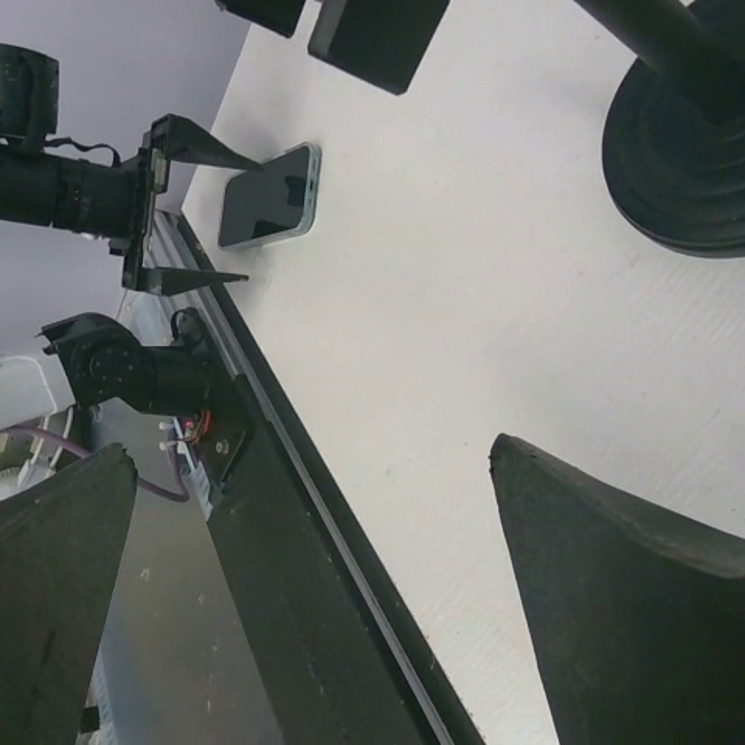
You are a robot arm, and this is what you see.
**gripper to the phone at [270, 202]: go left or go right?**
Left.

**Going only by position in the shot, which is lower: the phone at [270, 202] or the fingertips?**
The fingertips.

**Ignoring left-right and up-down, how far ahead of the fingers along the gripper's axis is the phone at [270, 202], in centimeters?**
37.5 cm.

